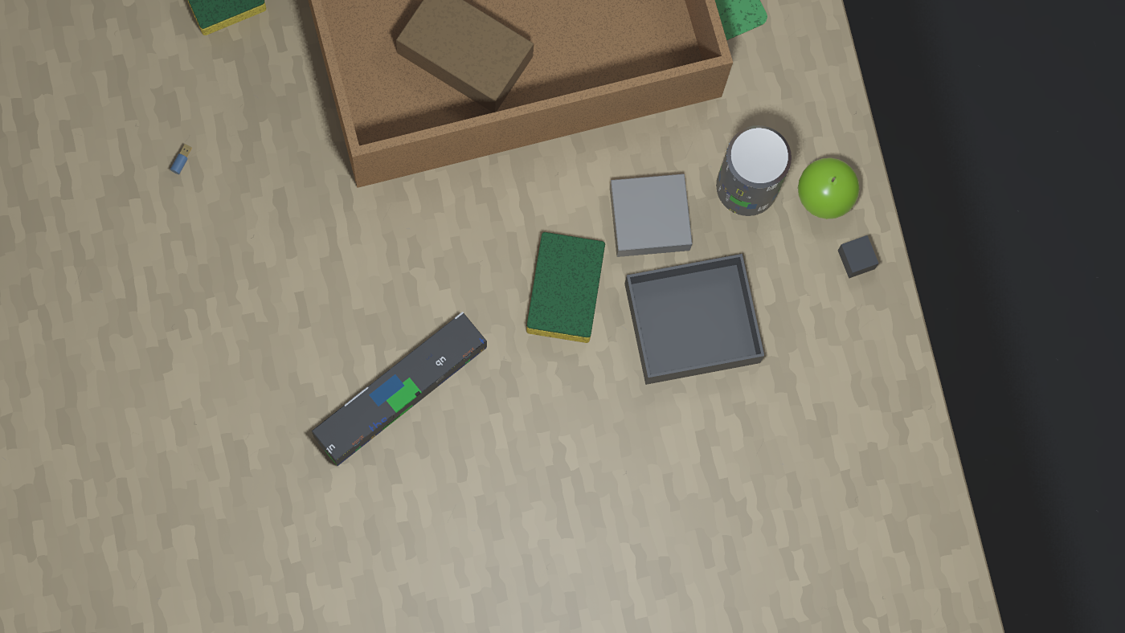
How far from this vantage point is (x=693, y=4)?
108.20 inches

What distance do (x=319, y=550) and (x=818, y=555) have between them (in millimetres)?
512

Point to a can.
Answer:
(753, 170)

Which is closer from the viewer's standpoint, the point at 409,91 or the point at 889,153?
the point at 409,91

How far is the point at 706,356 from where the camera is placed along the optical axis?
2.710 m

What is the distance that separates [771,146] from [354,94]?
453 millimetres

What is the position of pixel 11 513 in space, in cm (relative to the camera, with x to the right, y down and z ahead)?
(-56.2, 20.1, 265.2)

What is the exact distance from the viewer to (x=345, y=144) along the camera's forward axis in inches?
107.93

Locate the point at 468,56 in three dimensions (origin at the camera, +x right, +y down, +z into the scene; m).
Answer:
(-0.099, -0.272, 2.721)

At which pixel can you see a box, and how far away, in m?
(399,389), 2.656 m

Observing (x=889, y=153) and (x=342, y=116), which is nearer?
(x=342, y=116)

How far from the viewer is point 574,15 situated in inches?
109.61

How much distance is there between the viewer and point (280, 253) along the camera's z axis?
2.720 m

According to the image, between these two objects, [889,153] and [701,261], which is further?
[889,153]

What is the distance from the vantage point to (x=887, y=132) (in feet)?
11.318

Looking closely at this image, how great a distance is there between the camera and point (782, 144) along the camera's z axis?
2638mm

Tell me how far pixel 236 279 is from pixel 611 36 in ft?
1.563

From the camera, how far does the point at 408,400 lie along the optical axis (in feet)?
8.706

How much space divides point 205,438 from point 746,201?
60.8cm
